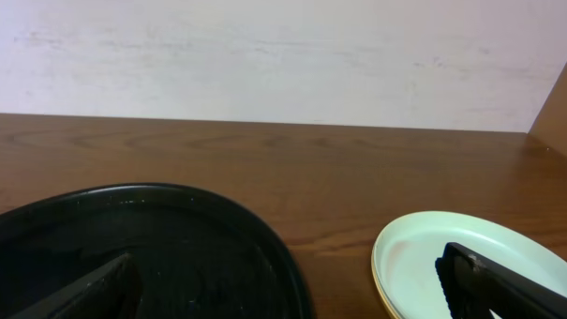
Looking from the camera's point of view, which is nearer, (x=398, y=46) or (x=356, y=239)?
(x=356, y=239)

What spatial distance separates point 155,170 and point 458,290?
0.43m

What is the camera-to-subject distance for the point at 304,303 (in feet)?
0.83

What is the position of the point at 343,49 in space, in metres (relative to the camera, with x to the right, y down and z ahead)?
(0.109, -0.202, 0.558)

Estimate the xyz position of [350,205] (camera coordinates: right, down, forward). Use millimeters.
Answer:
(87, 61, 400)

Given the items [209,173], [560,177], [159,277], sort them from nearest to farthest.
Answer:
[159,277], [209,173], [560,177]

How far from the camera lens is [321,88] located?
59.3 cm

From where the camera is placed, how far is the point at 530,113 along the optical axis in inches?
25.74

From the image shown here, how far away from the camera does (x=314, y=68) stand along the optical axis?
57.1cm

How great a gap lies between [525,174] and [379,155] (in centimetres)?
24.3

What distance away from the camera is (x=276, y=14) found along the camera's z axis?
1.706 feet

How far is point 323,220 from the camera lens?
0.37m

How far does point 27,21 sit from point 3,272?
1.434ft

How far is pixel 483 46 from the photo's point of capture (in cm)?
57.3

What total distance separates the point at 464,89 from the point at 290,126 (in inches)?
14.12

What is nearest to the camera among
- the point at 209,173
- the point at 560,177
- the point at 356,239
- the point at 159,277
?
the point at 159,277

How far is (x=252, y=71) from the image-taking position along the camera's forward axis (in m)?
0.57

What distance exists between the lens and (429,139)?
605 millimetres

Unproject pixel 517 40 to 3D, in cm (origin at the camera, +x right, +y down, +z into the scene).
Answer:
(44.1, -22.3, 57.2)

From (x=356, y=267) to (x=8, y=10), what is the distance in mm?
658

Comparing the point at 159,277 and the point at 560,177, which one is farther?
the point at 560,177

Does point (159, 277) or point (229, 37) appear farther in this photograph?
point (229, 37)

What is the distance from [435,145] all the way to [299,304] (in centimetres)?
45.3
